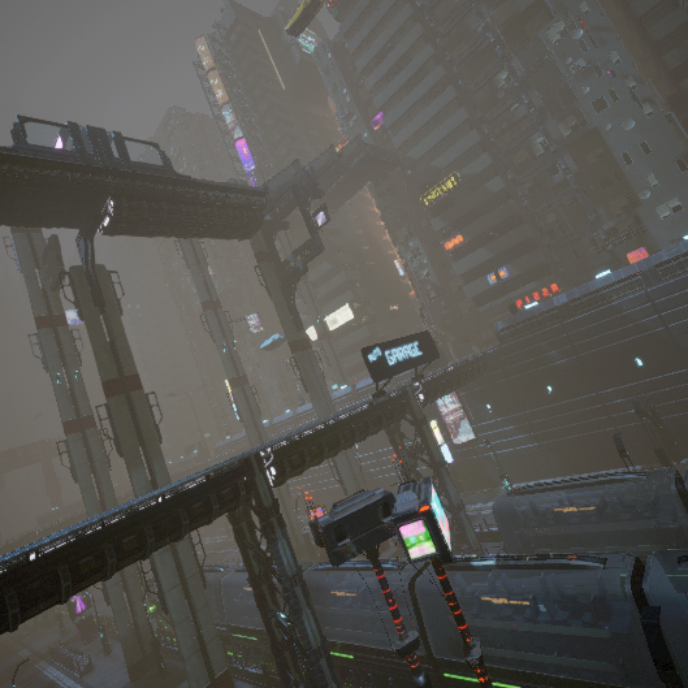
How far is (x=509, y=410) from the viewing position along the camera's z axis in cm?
3870

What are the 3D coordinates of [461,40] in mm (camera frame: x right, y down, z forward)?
(13540, -35361, 47503)

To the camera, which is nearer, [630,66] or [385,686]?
[385,686]

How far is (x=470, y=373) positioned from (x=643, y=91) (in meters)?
30.8

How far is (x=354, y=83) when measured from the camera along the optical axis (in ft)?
188

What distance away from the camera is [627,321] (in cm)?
3178

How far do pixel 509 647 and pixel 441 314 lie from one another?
39.2 metres

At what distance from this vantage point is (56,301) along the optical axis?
34.3 metres

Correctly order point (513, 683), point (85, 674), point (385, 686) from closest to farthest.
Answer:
1. point (513, 683)
2. point (385, 686)
3. point (85, 674)

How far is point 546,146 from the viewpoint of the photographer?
44.2 m

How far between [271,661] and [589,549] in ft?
62.7

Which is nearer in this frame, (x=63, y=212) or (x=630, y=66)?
(x=63, y=212)

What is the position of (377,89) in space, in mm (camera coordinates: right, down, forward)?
(4262, -32885, 52286)

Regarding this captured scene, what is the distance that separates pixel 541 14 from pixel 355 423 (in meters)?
48.3

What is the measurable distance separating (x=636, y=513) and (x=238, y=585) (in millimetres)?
23471

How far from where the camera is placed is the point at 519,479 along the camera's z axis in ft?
129

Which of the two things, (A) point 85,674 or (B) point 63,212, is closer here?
(B) point 63,212

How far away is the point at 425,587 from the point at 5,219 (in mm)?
28848

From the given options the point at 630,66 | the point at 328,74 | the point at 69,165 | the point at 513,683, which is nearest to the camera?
the point at 513,683

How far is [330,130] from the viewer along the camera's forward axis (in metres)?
76.8

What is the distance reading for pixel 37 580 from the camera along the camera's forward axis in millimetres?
12862

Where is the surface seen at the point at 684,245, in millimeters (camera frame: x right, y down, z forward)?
(23507, -6931, 29665)

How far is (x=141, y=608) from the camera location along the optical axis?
1231 inches
